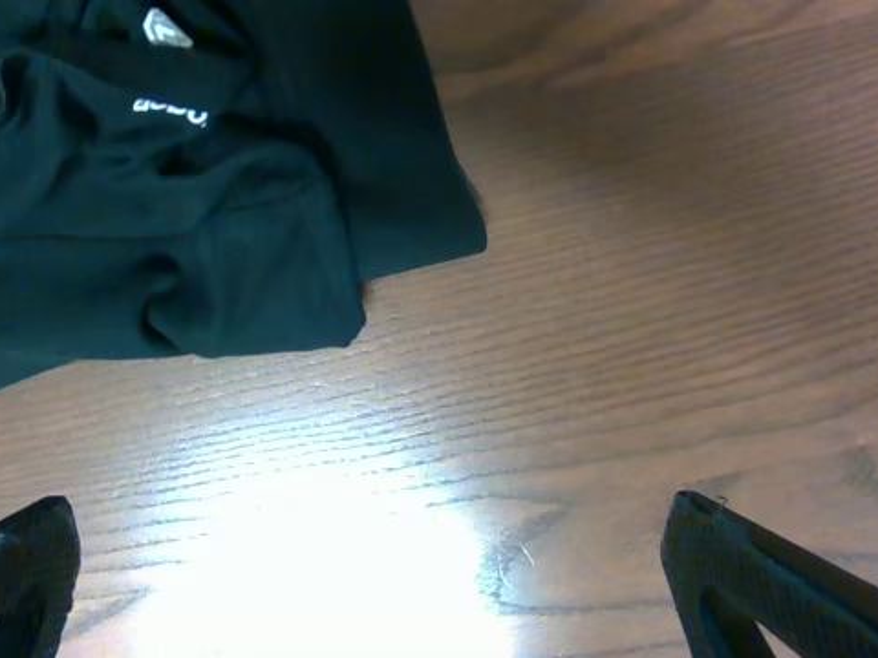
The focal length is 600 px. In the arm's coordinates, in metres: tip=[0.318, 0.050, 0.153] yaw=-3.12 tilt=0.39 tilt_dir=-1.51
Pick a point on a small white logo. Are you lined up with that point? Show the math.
Small white logo: at (165, 35)
Where the gripper would land: (373, 392)
Offset right in the image ≈ -0.082 m
Offset up in the image ≈ 0.143 m
Image right, in the arm's axes = (cos(yaw), sin(yaw)) = (cos(-3.12), sin(-3.12)) = (-1.000, -0.022)
Image up, in the arm's axes = (-sin(yaw), cos(yaw)) = (0.022, -1.000)
Move = offset right * image right + offset up * image up = -0.082 * (-1.000, -0.022) + 0.143 * (0.022, -1.000) = (0.085, -0.141) m
New position = tip + move = (0.318, 0.050) + (0.085, -0.141) = (0.403, -0.091) m
Length of the move = sqrt(0.085^2 + (-0.141)^2) = 0.165 m
Lined up (within 0.02 m)? 0.165 >= 0.02, so no
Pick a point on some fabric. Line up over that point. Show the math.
Fabric: at (81, 192)
Where the gripper would land: (373, 392)
Offset right in the image ≈ -0.119 m
Offset up in the image ≈ 0.084 m
Image right, in the arm's axes = (cos(yaw), sin(yaw)) = (cos(-3.12), sin(-3.12)) = (-1.000, -0.022)
Image up, in the arm's axes = (-sin(yaw), cos(yaw)) = (0.022, -1.000)
Move = offset right * image right + offset up * image up = -0.119 * (-1.000, -0.022) + 0.084 * (0.022, -1.000) = (0.121, -0.081) m
New position = tip + move = (0.318, 0.050) + (0.121, -0.081) = (0.439, -0.031) m
Length of the move = sqrt(0.121^2 + (-0.081)^2) = 0.146 m
Lined up before moving (within 0.02 m)? 0.146 >= 0.02, so no
